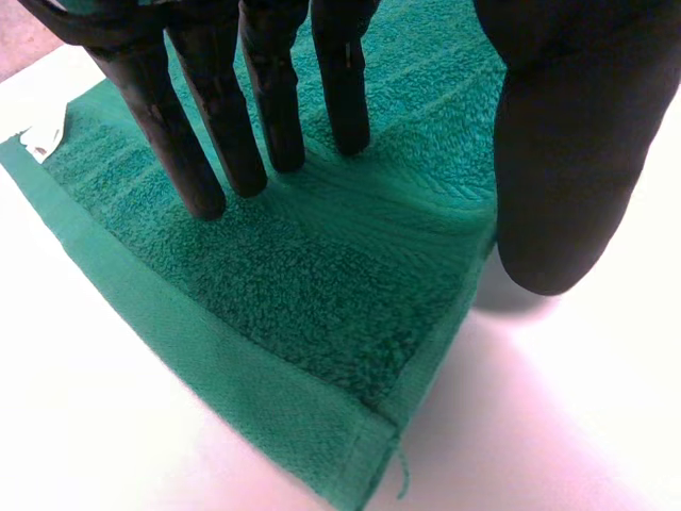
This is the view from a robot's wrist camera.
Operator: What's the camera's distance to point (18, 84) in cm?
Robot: Its depth is about 49.8 cm.
